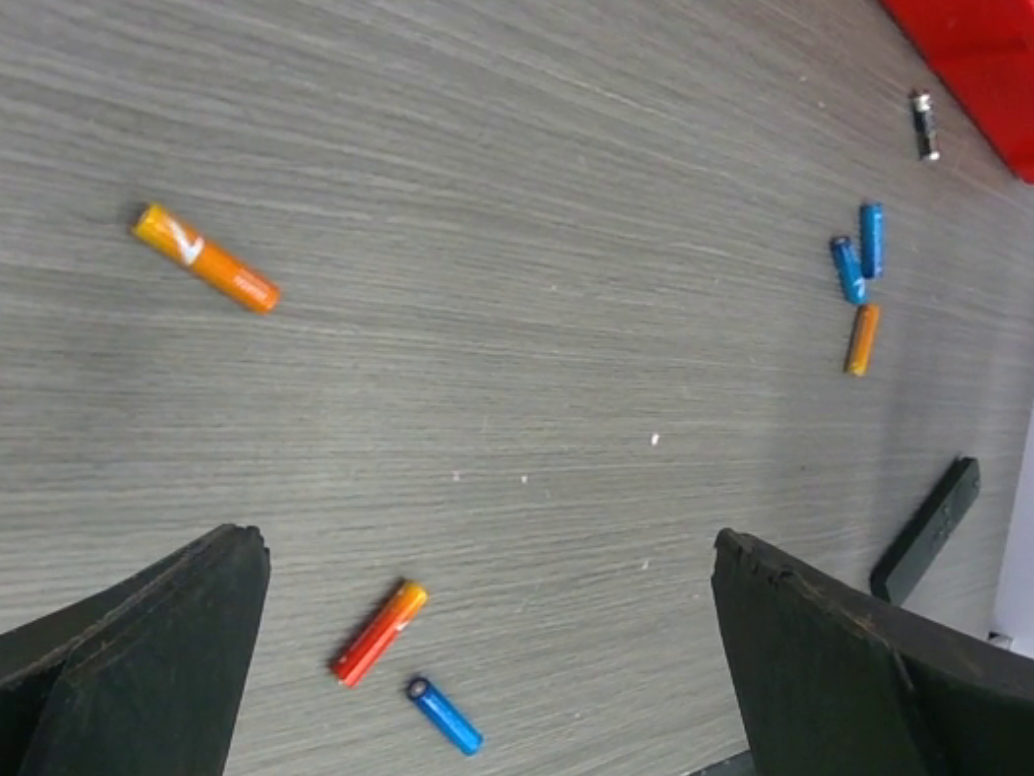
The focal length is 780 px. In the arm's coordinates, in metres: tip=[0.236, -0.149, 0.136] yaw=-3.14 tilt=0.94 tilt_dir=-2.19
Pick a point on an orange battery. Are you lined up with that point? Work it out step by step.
Orange battery: at (160, 229)
Where the gripper would land if lowered straight down: (247, 457)
Error right in the picture ≈ -0.025 m
Error up in the picture ≈ 0.067 m
Picture right, in the arm's axes = (cos(yaw), sin(yaw)) = (cos(-3.14), sin(-3.14)) = (-1.000, -0.002)
Picture up, in the arm's axes = (-sin(yaw), cos(yaw)) = (0.002, -1.000)
Move = error right × picture right + error up × picture up = -0.025 × (-1.000, -0.002) + 0.067 × (0.002, -1.000) = (0.025, -0.067) m
New position = tip + move = (0.236, -0.149) + (0.025, -0.067) = (0.261, -0.216) m
Distance to move = √(0.025² + (-0.067)²) = 0.072 m
Lined up (within 0.02 m)? 0.072 ≥ 0.02, so no
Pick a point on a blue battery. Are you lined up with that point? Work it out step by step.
Blue battery: at (432, 702)
Where the gripper would land if lowered straight down: (247, 457)
Error right in the picture ≈ 0.066 m
Error up in the picture ≈ -0.101 m
Picture right, in the arm's axes = (cos(yaw), sin(yaw)) = (cos(-3.14), sin(-3.14)) = (-1.000, -0.002)
Picture up, in the arm's axes = (-sin(yaw), cos(yaw)) = (0.002, -1.000)
Move = error right × picture right + error up × picture up = 0.066 × (-1.000, -0.002) + (-0.101) × (0.002, -1.000) = (-0.066, 0.101) m
New position = tip + move = (0.236, -0.149) + (-0.066, 0.101) = (0.170, -0.048) m
Distance to move = √((-0.066)² + 0.101²) = 0.121 m
Lined up (within 0.02 m)? 0.121 ≥ 0.02, so no
